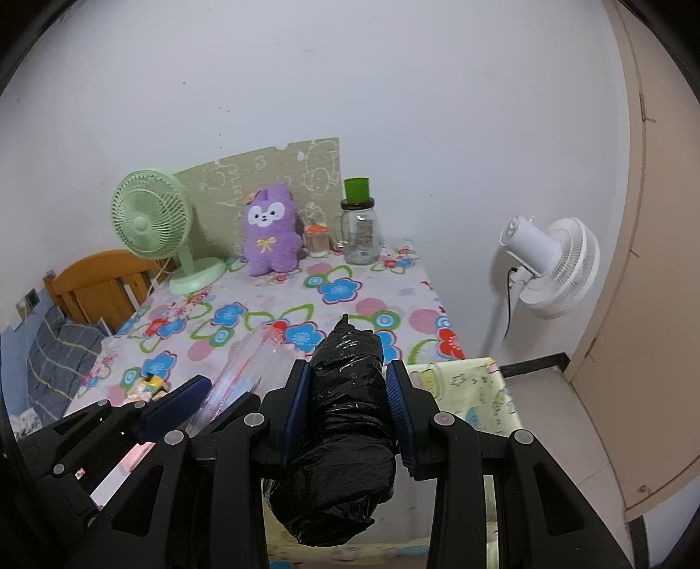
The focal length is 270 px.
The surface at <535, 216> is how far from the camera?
26.0 inches
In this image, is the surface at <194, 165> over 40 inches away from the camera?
no
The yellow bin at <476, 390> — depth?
8.9 inches
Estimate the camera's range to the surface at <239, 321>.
18.4 inches
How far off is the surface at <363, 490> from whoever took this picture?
2.7 inches
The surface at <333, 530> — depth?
2.5 inches
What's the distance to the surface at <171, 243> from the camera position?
19.6 inches
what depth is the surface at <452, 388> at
9.0 inches
